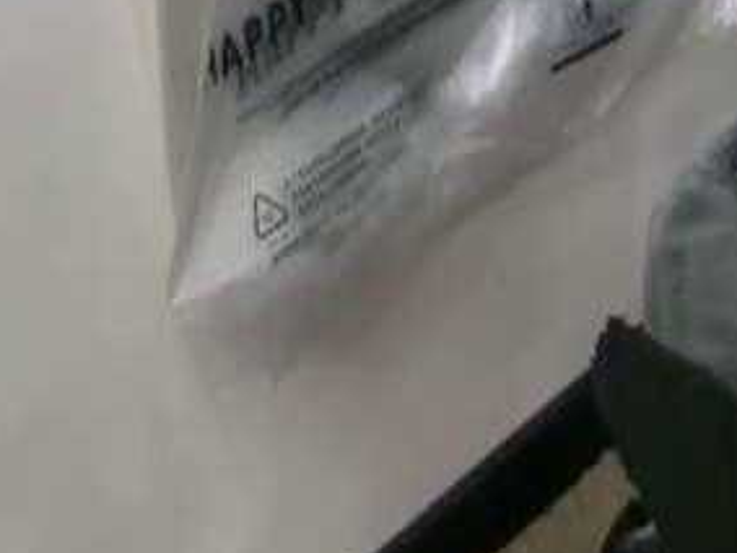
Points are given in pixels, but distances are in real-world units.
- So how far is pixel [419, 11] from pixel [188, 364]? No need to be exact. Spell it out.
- eighteen centimetres
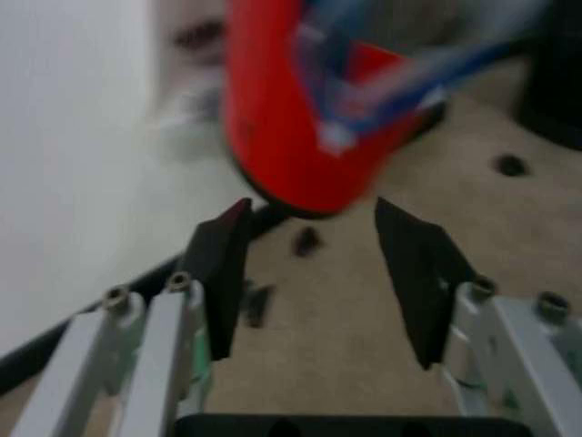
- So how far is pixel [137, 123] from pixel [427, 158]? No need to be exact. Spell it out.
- sixty centimetres
